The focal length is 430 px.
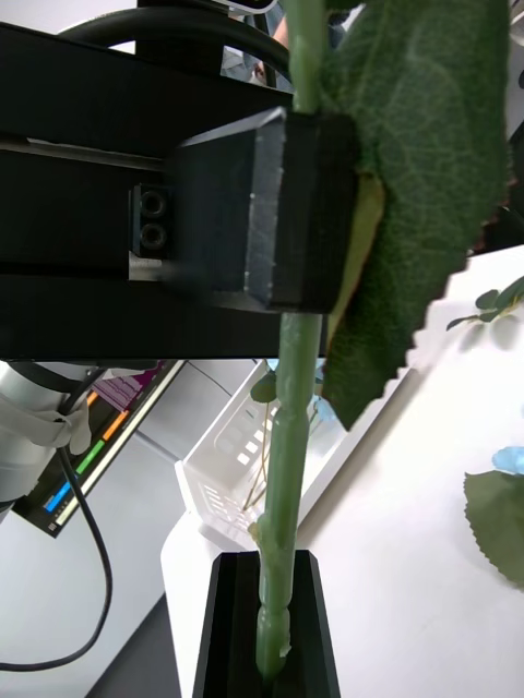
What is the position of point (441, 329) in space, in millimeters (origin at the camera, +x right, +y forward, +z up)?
(257, 594, 29)

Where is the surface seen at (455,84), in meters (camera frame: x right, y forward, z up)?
(0.021, 0.045, 0.028)

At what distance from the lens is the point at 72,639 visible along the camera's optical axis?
2248mm

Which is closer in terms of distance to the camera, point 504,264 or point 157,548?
point 504,264

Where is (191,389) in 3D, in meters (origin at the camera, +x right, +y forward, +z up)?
(-0.348, 2.308, -0.211)

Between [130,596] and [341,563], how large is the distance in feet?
7.618

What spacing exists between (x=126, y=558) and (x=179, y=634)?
76.08 inches

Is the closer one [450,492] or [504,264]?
[450,492]

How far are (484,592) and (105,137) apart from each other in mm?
382

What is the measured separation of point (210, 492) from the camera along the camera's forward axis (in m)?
0.670

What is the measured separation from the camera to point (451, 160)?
1.74 inches

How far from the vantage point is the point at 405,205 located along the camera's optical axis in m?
0.045

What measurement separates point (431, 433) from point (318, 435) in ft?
0.669

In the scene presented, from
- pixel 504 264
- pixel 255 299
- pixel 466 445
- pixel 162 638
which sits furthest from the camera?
pixel 162 638

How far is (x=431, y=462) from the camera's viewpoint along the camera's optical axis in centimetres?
44.7

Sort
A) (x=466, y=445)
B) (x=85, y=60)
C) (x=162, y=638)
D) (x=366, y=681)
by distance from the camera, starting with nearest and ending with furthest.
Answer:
(x=85, y=60)
(x=366, y=681)
(x=466, y=445)
(x=162, y=638)

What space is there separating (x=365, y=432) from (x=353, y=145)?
526mm

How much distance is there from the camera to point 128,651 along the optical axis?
227.7 cm

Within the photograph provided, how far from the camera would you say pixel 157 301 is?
0.316 ft

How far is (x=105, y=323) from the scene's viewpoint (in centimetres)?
9.4

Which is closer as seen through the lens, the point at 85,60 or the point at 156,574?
the point at 85,60

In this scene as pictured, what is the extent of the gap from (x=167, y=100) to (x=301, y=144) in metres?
0.061

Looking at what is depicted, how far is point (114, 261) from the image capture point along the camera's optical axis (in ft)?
0.310
